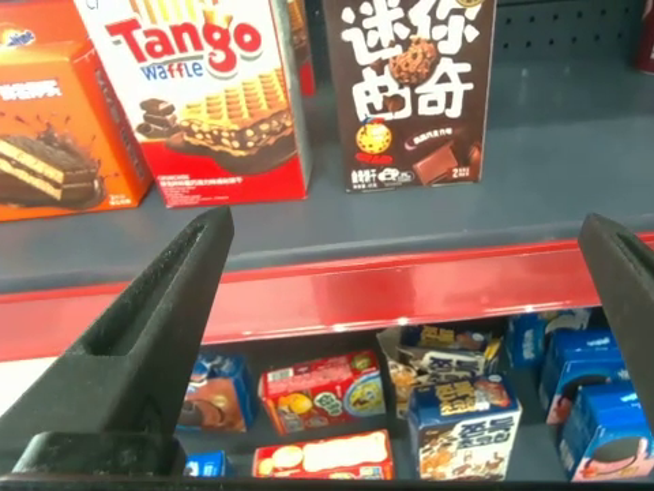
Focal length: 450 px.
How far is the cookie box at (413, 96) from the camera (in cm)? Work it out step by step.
True size: about 8.8 cm
Edge pixels: (338, 96), (488, 96)
Apparent size = 488 - 338 = 150 px
Distance from the camera = focal length * true size / apparent size = 450 * 8.8 / 150 = 26.4 cm
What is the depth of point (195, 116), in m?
0.26
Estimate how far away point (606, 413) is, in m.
0.48
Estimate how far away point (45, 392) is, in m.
0.07
